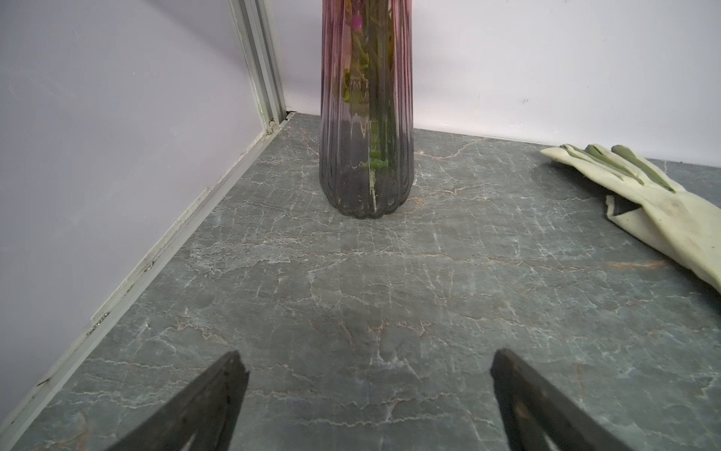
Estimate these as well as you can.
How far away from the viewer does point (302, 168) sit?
About 0.329 meters from the camera.
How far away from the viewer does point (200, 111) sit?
About 0.320 meters from the camera.
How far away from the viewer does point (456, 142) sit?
About 0.365 meters from the camera.
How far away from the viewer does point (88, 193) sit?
About 0.218 meters from the camera.
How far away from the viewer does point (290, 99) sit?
About 0.446 meters from the camera.
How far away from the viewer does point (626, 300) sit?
About 0.212 meters from the camera.
